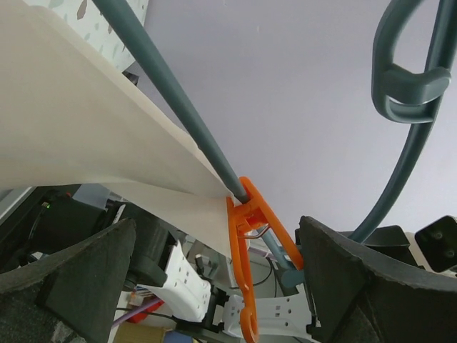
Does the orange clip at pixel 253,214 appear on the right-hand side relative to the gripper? Yes.
